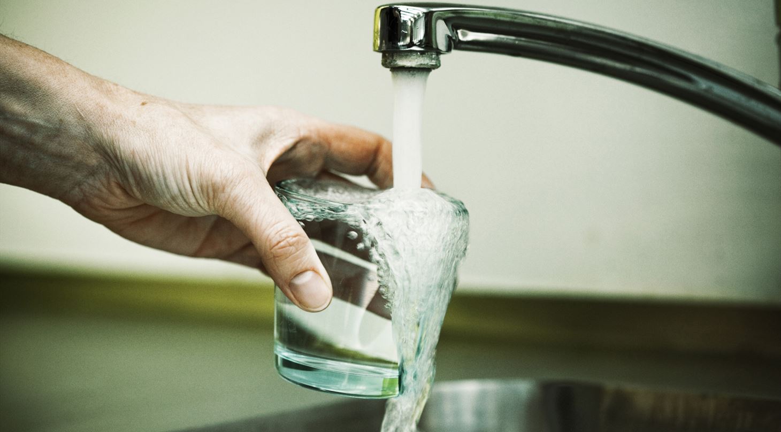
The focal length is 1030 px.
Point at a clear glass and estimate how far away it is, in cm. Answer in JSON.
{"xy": [349, 316], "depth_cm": 40.8}
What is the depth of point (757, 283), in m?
0.607
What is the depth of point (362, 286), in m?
0.408
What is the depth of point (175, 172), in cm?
43.6
